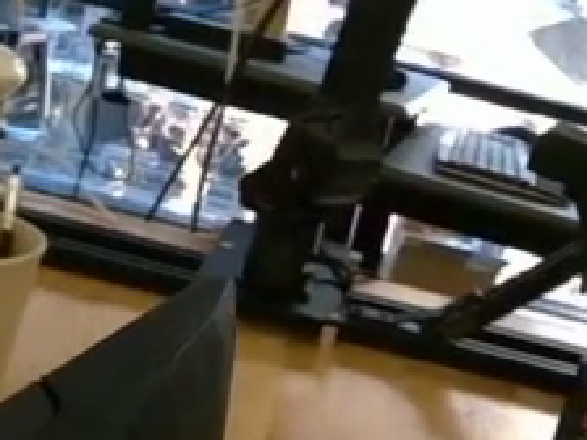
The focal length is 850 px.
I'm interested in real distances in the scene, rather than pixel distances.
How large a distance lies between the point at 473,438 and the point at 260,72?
2.220ft

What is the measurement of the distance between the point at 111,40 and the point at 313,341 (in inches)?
24.96

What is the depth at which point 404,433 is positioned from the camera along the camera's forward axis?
57.2 cm

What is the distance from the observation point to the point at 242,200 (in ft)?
2.26

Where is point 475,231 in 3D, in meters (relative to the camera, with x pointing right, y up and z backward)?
(0.234, -0.014, -1.081)

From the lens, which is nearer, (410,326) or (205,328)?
(205,328)

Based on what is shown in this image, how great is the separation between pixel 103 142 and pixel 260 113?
5.887ft

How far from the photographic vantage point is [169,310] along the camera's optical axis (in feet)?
0.31

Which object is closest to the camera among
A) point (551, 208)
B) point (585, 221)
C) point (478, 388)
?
point (585, 221)

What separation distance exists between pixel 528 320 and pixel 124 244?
36.6 cm

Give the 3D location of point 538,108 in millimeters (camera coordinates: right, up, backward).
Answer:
(968, 440, -3288)

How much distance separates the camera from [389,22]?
0.62 metres

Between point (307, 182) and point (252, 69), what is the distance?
1.739 ft

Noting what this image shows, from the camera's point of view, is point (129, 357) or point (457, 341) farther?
point (457, 341)

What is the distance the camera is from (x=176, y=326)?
0.297 ft

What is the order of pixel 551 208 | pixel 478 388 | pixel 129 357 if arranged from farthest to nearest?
pixel 551 208 → pixel 478 388 → pixel 129 357

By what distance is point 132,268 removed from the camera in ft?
2.31

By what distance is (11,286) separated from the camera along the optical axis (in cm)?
42.6

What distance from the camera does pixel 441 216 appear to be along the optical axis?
1081 mm

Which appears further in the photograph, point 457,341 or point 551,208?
point 551,208

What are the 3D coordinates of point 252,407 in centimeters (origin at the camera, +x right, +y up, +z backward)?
(-2.6, -12.1, -56.0)

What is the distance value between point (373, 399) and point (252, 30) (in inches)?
31.12

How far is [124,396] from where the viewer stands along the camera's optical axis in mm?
73
